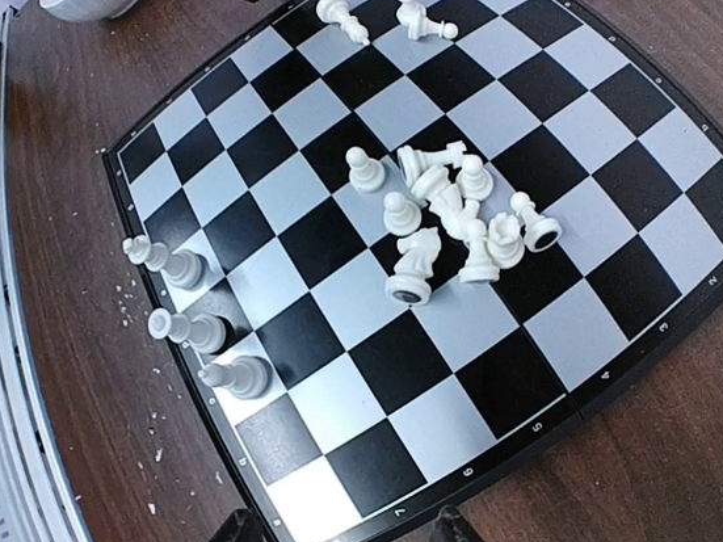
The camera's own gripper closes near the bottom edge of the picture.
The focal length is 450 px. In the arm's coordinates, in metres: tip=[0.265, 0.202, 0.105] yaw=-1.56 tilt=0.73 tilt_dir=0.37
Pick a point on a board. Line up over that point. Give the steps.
Board: at (396, 408)
Going straight down, the gripper lands at: (405, 476)
Error right in the picture ~ -0.003 m
Error up in the picture ~ 0.027 m
Picture right, in the arm's axes = (cos(yaw), sin(yaw)) = (cos(-1.56), sin(-1.56)) = (0.011, -1.000)
Picture up, in the arm's axes = (-sin(yaw), cos(yaw)) = (1.000, 0.011)
Move = error right * picture right + error up * picture up = -0.003 * (0.011, -1.000) + 0.027 * (1.000, 0.011) = (0.027, 0.003) m
Goal = tip + move = (0.265, 0.202) + (0.027, 0.003) = (0.292, 0.205) m
Distance to move = sqrt(0.027**2 + 0.003**2) = 0.027 m
Lined up to begin with (within 0.02 m)? 0.027 >= 0.02, so no
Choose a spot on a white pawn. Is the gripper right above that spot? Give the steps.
White pawn: at (366, 175)
Going straight down, the gripper lands at: (405, 476)
Error right in the picture ~ -0.009 m
Error up in the picture ~ 0.124 m
Picture right, in the arm's axes = (cos(yaw), sin(yaw)) = (cos(-1.56), sin(-1.56)) = (0.011, -1.000)
Picture up, in the arm's axes = (-sin(yaw), cos(yaw)) = (1.000, 0.011)
Move = error right * picture right + error up * picture up = -0.009 * (0.011, -1.000) + 0.124 * (1.000, 0.011) = (0.124, 0.010) m
Goal = tip + move = (0.265, 0.202) + (0.124, 0.010) = (0.389, 0.212) m
Distance to move = sqrt(0.124**2 + 0.010**2) = 0.124 m
Lined up (within 0.02 m)? 0.124 >= 0.02, so no
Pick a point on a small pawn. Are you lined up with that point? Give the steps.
Small pawn: at (542, 235)
Going straight down, the gripper lands at: (405, 476)
Error right in the picture ~ 0.059 m
Error up in the picture ~ 0.086 m
Picture right, in the arm's axes = (cos(yaw), sin(yaw)) = (cos(-1.56), sin(-1.56)) = (0.011, -1.000)
Picture up, in the arm's axes = (-sin(yaw), cos(yaw)) = (1.000, 0.011)
Move = error right * picture right + error up * picture up = 0.059 * (0.011, -1.000) + 0.086 * (1.000, 0.011) = (0.087, -0.058) m
Goal = tip + move = (0.265, 0.202) + (0.087, -0.058) = (0.352, 0.144) m
Distance to move = sqrt(0.087**2 + (-0.058)**2) = 0.105 m
Lined up (within 0.02 m)? 0.105 >= 0.02, so no
